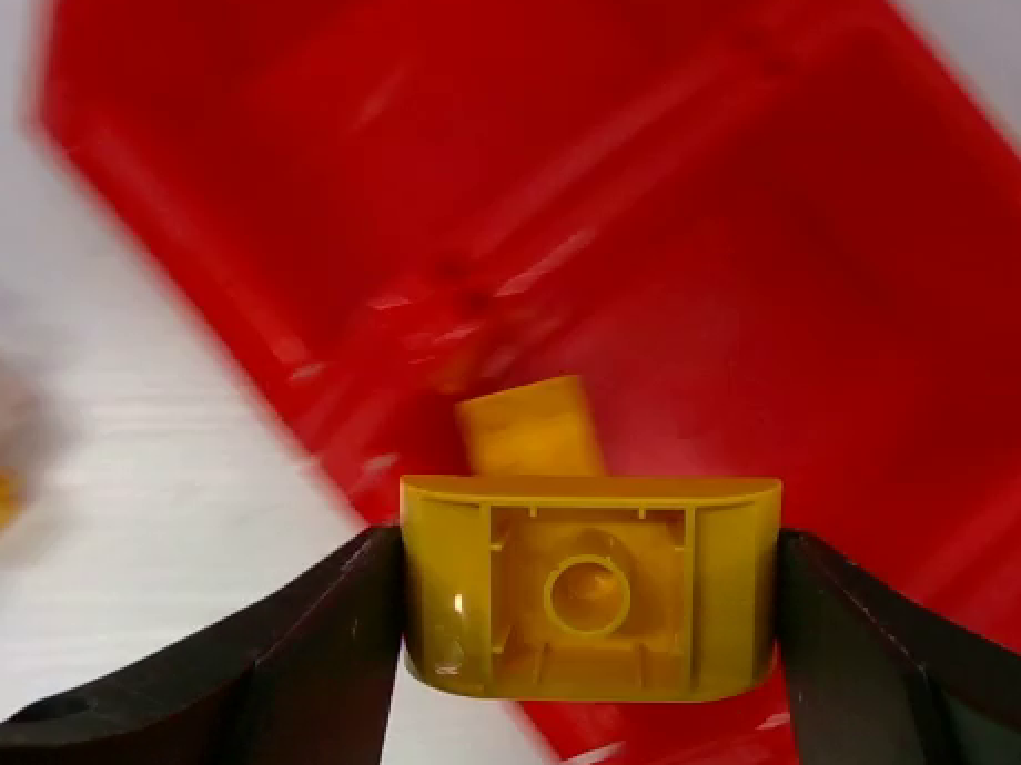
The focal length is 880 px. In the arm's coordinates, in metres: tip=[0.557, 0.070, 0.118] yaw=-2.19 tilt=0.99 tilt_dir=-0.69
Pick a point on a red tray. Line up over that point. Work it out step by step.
Red tray: pixel (445, 147)
Going straight down, the gripper lands at: (587, 548)
Gap right in the image: about -0.035 m
Gap up in the image: about 0.123 m
Image right, in the arm's axes = (cos(yaw), sin(yaw)) = (cos(-2.19), sin(-2.19)) = (-0.580, -0.814)
Image up, in the arm's axes = (-sin(yaw), cos(yaw)) = (0.814, -0.580)
Move = gap right * image right + gap up * image up = -0.035 * (-0.580, -0.814) + 0.123 * (0.814, -0.580) = (0.120, -0.043) m
Goal = tip + move = (0.557, 0.070) + (0.120, -0.043) = (0.677, 0.027) m
Distance to move = sqrt(0.120^2 + (-0.043)^2) = 0.127 m
Lined up to begin with (within 0.02 m)? 0.127 >= 0.02, so no
